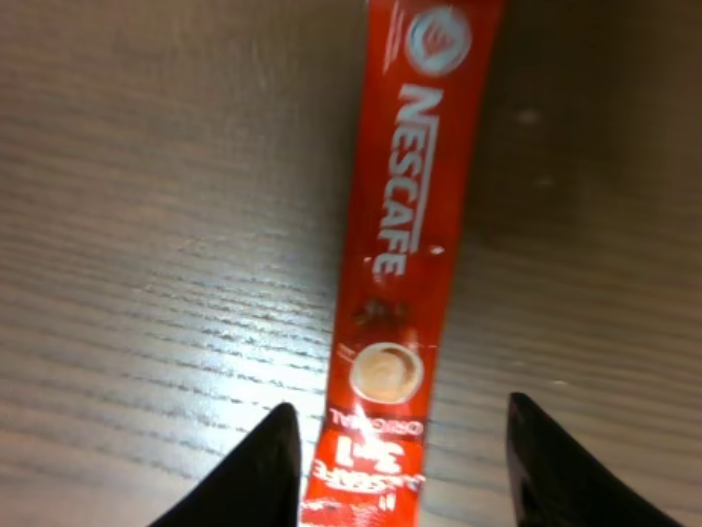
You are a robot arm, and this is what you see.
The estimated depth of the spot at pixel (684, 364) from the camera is 13.6 cm.
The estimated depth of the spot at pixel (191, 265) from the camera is 14.0 cm.
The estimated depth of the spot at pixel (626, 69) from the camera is 12.4 cm.
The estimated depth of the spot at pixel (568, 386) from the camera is 13.9 cm.
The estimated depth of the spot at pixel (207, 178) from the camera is 13.6 cm.
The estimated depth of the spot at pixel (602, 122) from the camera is 12.7 cm.
